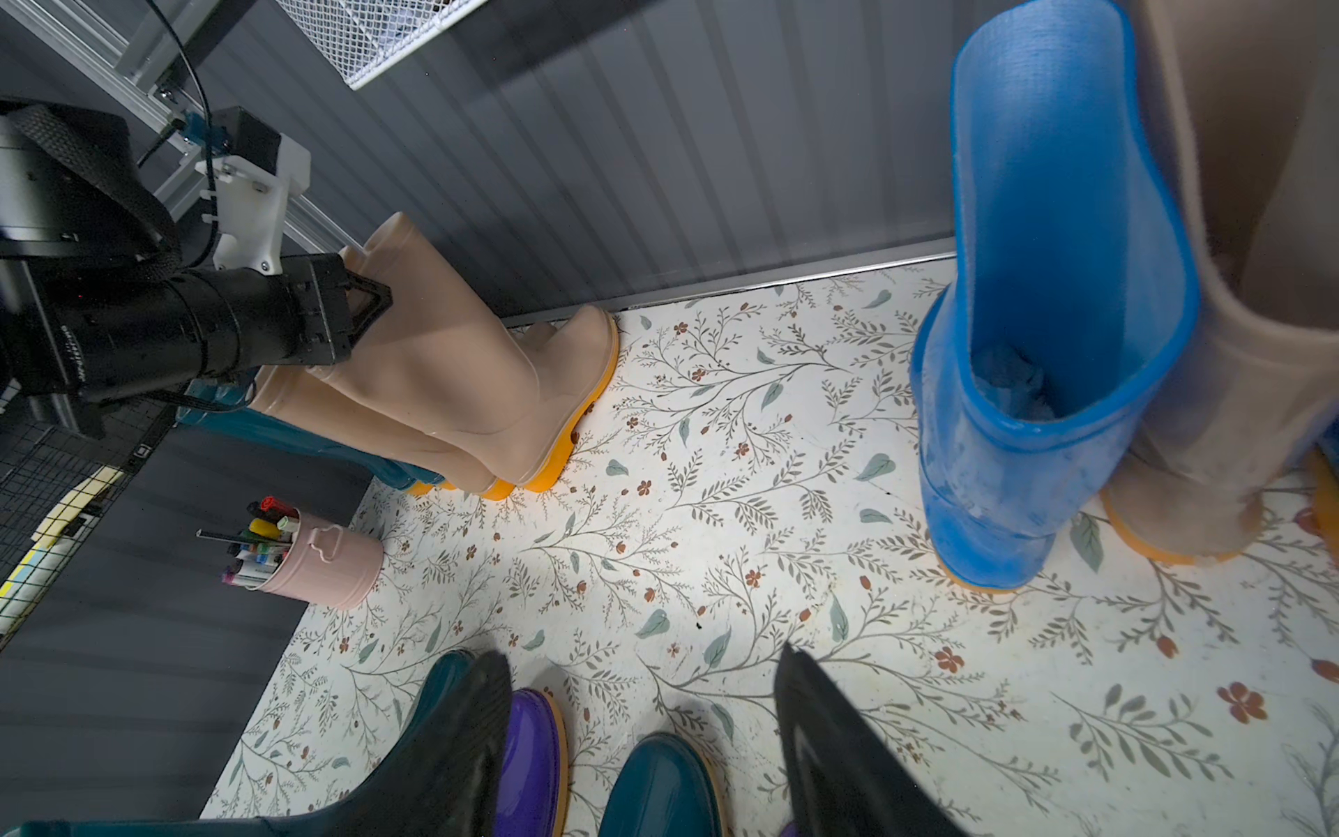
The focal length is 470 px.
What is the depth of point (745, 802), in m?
0.32
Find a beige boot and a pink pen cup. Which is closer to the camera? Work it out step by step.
Beige boot: at (439, 367), depth ≈ 40.6 cm
Pink pen cup: at (328, 570), depth ≈ 56.9 cm
Depths: 40.6 < 56.9
Answer: beige boot
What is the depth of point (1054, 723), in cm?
27.2
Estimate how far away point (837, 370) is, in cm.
44.6
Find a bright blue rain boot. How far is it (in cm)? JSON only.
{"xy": [248, 425], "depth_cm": 47.6}
